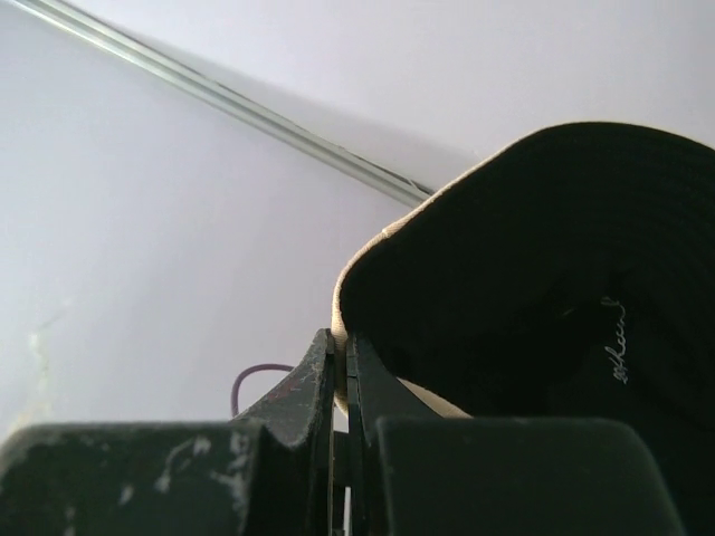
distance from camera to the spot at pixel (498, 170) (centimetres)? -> 15.9
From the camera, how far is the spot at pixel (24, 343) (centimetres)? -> 67.5
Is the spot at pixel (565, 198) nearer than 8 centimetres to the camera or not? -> nope
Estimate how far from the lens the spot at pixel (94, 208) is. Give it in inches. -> 26.7
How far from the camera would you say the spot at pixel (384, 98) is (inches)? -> 19.6
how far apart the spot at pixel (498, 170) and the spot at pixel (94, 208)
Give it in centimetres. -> 69.9
